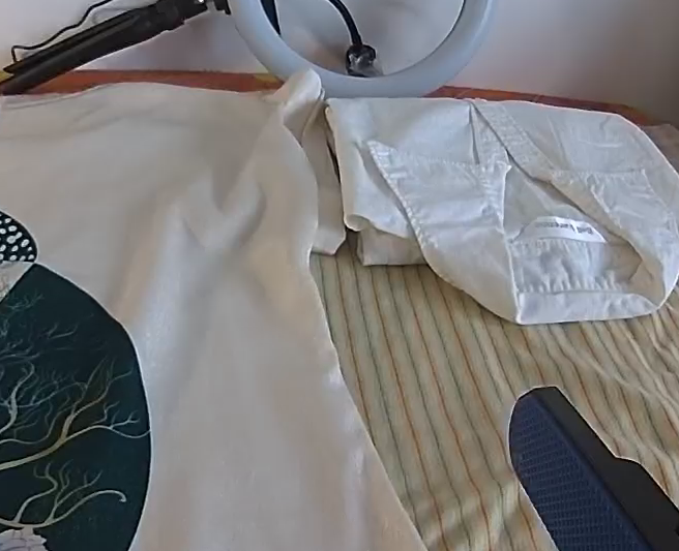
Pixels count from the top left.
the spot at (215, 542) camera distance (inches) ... 8
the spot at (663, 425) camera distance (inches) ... 10
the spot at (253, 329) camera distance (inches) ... 12
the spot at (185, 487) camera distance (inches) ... 9
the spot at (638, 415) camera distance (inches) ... 11
